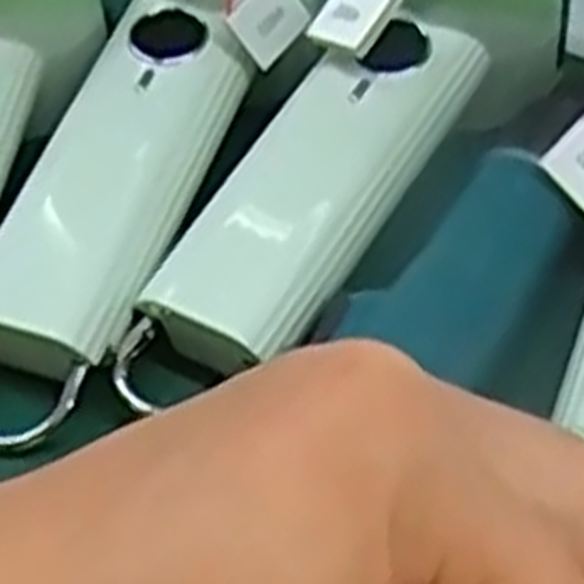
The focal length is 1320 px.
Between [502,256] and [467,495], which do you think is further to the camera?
[502,256]

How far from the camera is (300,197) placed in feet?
1.133

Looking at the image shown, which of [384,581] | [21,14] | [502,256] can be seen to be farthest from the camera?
[21,14]

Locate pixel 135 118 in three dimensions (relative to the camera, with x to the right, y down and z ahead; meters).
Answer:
(-0.041, -0.045, 0.353)

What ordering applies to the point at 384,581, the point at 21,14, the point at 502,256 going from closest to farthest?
the point at 384,581
the point at 502,256
the point at 21,14

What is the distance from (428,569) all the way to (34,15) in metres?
0.247

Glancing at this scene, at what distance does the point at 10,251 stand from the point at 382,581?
0.637 ft

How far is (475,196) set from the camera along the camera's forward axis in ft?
1.114

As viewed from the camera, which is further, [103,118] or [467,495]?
[103,118]

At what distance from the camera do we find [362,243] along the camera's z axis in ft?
1.133

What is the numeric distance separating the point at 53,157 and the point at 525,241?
0.126 m

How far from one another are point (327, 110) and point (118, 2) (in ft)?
0.244

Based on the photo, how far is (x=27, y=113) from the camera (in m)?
0.368

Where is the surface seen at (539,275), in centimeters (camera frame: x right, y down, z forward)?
(6.2, -0.4, 33.2)

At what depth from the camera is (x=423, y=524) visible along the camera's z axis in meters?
0.166

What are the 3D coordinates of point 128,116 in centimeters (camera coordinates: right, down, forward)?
(-4.3, -4.6, 35.2)

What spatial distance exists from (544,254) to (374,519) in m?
0.182

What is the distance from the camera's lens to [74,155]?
352 millimetres

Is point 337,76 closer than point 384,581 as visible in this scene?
No

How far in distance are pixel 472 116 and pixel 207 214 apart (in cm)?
8.9

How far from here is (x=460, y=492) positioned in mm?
168

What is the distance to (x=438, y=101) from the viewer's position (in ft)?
1.170

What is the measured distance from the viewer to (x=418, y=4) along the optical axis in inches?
14.27
